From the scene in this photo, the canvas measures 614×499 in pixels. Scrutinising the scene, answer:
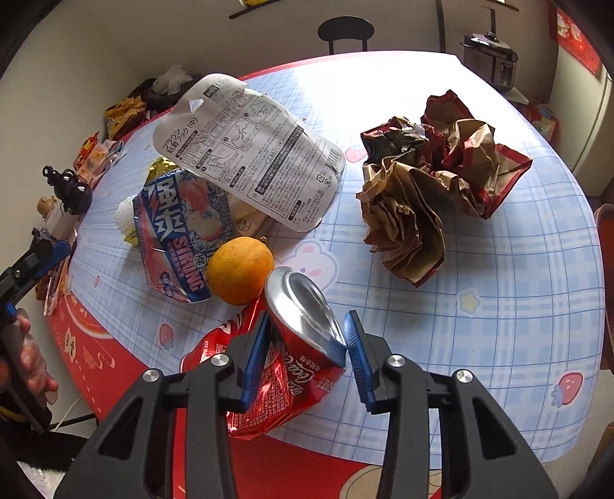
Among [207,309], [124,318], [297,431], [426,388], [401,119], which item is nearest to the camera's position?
[426,388]

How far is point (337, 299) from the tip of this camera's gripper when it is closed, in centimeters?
5.0

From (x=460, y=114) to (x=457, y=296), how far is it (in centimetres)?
15.9

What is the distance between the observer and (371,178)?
6.07 inches

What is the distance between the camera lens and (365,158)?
0.22 metres

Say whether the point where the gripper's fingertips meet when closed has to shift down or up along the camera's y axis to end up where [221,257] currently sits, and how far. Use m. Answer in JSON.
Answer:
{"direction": "up", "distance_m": 0.035}

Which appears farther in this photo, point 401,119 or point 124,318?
point 124,318

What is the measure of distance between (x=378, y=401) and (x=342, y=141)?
254 mm

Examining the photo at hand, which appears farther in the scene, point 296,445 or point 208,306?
point 208,306

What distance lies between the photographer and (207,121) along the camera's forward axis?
17.1 centimetres

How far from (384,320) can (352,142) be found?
192 mm

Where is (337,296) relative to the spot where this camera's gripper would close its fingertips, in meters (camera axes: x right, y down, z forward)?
(0.023, -0.005, 0.045)

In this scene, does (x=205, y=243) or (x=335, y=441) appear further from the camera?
(x=205, y=243)

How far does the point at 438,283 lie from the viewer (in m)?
0.15

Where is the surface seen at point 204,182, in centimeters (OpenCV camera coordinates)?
(-8.8, -6.4, 18.7)

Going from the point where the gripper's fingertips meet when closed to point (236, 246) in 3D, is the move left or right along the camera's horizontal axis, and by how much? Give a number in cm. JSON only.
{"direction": "left", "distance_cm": 5.2}

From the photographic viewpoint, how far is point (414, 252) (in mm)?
138

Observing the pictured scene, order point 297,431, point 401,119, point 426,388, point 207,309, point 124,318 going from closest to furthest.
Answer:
point 426,388
point 297,431
point 401,119
point 207,309
point 124,318

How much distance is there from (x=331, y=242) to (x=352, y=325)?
0.10 meters

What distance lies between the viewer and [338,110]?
27.8 cm

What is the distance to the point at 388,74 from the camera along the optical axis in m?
0.30

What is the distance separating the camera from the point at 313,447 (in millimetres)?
129

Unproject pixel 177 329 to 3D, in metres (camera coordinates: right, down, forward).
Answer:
(-0.130, 0.075, 0.207)

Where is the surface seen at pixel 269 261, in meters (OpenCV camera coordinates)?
(-0.027, 0.005, 0.175)

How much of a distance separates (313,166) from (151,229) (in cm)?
15.9

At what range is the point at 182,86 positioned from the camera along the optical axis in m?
0.89

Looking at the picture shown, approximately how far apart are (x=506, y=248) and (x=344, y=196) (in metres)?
0.15
